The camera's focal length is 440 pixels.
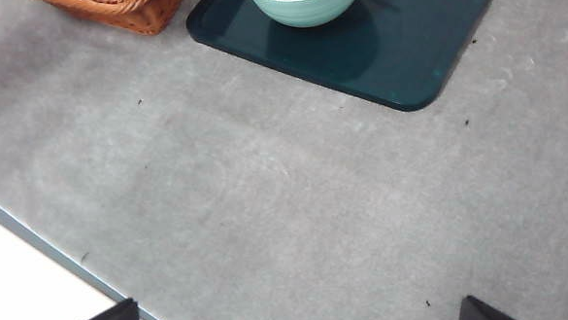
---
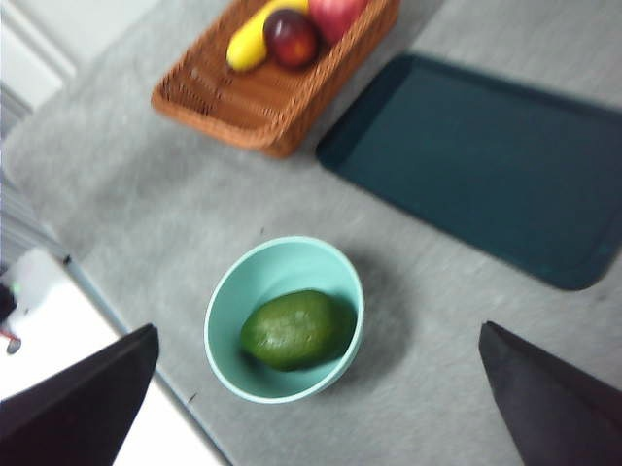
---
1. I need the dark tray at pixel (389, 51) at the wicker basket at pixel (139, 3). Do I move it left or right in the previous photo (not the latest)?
left
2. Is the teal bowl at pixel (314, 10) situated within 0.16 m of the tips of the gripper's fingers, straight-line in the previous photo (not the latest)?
no
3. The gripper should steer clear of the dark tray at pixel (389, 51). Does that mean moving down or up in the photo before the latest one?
down
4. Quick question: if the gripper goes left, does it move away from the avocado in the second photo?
no
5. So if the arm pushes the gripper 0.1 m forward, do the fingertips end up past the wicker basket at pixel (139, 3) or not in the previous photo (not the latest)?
no
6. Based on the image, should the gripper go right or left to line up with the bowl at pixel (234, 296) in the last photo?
left
